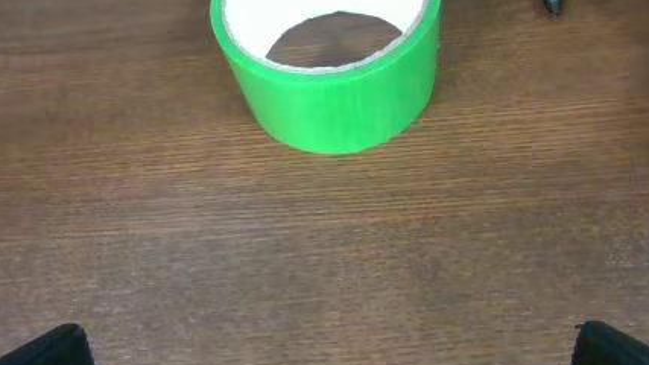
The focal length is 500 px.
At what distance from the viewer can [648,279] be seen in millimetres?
171

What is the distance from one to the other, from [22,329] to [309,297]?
115mm

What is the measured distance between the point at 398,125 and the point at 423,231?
0.05 metres

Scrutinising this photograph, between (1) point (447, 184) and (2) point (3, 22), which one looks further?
(2) point (3, 22)

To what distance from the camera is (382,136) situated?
0.21 m

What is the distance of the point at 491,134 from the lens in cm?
20.5

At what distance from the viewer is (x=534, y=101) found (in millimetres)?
209

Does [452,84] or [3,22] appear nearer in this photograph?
[452,84]

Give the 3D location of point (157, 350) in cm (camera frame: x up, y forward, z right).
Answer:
(-6.2, 18.5, -6.2)

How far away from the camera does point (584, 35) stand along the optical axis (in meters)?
0.22

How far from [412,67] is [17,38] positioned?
22.4cm

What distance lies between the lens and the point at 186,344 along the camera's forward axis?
0.18 m

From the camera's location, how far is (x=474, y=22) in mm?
232

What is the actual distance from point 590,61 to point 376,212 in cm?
11.9

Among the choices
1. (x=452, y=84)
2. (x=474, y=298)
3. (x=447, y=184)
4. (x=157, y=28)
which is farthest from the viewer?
(x=157, y=28)

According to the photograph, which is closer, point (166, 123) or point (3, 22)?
point (166, 123)

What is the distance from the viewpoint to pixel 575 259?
0.18 meters

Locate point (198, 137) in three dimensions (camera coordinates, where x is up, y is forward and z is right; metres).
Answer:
(0.020, 0.226, -0.057)

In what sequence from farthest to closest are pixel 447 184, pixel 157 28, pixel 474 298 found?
pixel 157 28 > pixel 447 184 > pixel 474 298

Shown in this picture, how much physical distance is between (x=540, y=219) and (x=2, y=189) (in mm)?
234

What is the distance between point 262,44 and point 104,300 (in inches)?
5.06

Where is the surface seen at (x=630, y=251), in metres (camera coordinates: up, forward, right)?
(-0.025, 0.176, 0.111)

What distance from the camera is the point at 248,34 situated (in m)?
0.21
